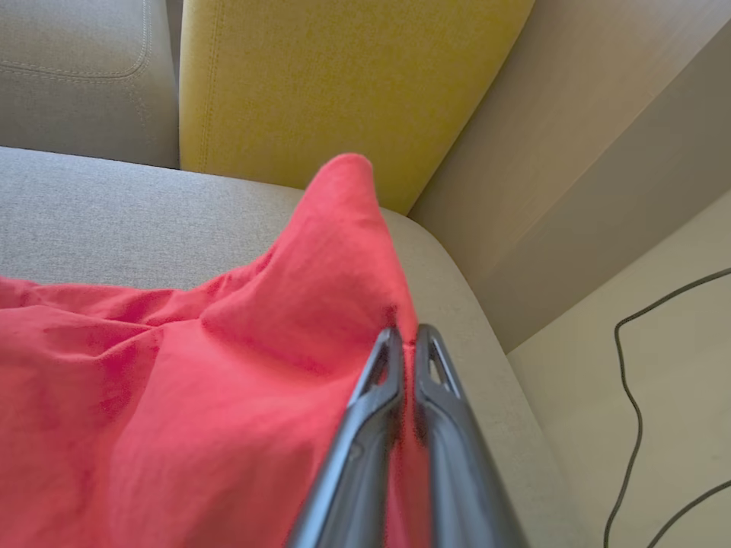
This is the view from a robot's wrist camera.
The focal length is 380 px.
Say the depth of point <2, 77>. 38.4 centimeters
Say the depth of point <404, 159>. 46.7 centimeters
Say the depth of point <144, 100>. 44.8 centimeters
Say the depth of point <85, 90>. 41.8 centimeters
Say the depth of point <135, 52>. 47.2 centimeters
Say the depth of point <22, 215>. 25.2 centimeters
